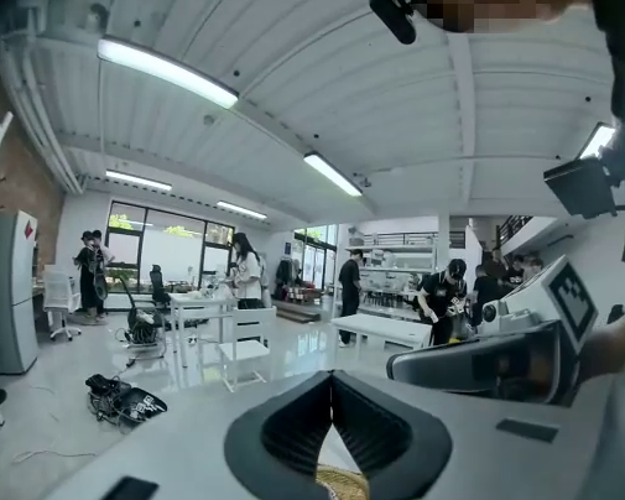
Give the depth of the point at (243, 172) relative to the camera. I'd say 313.9 cm.
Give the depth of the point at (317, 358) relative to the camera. I'd say 230.0 cm.
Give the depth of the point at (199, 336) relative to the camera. I'd say 262.9 cm.
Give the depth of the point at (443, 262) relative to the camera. I'd say 304.9 cm.
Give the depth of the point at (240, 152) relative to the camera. I'd say 260.5 cm.
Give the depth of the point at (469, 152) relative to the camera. I'd say 163.7 cm.
